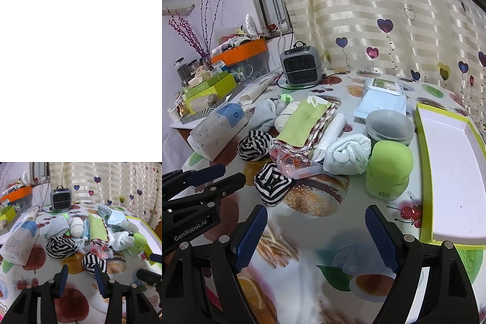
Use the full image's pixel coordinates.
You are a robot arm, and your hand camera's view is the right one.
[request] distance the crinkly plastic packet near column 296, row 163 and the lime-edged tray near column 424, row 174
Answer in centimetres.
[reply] 18.3
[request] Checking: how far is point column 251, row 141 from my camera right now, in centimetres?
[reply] 24.3
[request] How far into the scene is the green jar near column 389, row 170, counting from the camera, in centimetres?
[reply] 14.3
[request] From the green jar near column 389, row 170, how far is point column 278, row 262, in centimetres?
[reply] 15.9
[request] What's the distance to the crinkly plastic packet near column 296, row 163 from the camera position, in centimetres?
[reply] 19.5
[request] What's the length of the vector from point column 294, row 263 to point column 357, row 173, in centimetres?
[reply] 13.6
